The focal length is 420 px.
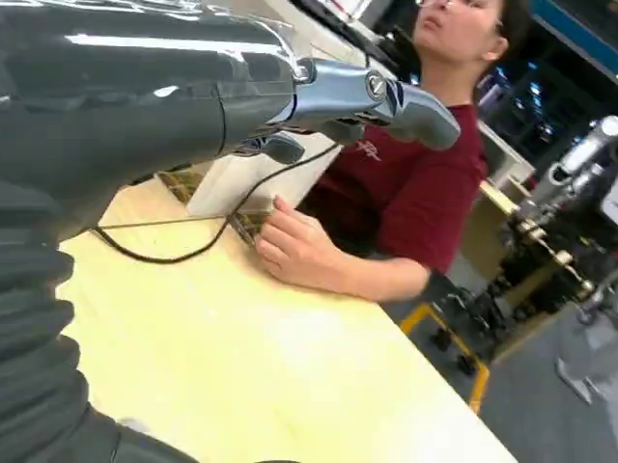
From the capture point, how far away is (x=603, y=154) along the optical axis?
1.584m

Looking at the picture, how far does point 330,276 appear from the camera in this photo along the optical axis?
0.511m

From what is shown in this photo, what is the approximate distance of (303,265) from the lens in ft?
1.599

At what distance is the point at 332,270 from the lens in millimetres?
509

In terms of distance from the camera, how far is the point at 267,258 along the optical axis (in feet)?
1.590

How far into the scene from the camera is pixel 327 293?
0.544 metres
